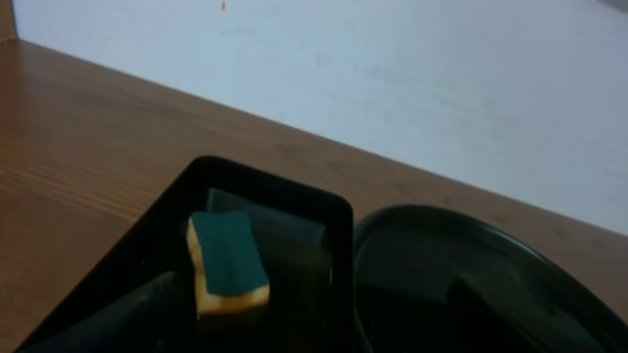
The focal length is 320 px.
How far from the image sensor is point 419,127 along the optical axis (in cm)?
61.8

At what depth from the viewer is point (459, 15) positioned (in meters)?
0.523

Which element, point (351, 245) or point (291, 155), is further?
point (291, 155)

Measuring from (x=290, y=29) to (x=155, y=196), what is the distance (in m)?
0.363

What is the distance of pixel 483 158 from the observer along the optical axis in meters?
0.642

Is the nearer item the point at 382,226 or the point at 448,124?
the point at 382,226

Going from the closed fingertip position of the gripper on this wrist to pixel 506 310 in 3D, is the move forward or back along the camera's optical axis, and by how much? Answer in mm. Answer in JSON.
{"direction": "back", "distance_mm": 25}

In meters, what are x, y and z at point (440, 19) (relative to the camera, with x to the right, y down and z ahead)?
(0.205, -0.263, 0.527)

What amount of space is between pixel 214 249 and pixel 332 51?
0.422m

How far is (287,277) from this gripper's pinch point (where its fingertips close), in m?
0.220

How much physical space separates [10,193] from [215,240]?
0.197 metres

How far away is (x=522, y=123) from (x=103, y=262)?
0.685 metres

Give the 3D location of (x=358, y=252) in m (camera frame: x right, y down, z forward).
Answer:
(0.048, 0.086, 0.365)

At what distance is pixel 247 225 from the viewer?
0.986 feet

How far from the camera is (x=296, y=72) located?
0.577 meters

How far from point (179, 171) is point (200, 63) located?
0.897 feet

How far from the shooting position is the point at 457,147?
2.076ft

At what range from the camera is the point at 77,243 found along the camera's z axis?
266mm

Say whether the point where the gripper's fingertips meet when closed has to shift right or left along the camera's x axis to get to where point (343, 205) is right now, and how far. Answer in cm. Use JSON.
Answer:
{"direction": "right", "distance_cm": 3.2}

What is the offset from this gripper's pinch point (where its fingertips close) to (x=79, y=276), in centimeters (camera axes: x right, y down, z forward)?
(-18.2, 4.3, 14.8)

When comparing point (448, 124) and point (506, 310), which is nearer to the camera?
point (506, 310)

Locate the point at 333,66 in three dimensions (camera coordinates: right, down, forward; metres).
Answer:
(0.029, -0.199, 0.570)

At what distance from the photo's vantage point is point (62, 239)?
0.265 meters

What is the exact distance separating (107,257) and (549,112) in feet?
2.342

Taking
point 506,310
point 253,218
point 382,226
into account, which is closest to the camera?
point 506,310

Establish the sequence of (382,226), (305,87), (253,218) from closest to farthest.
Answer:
1. (253,218)
2. (382,226)
3. (305,87)

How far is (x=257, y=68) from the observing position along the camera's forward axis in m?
0.576
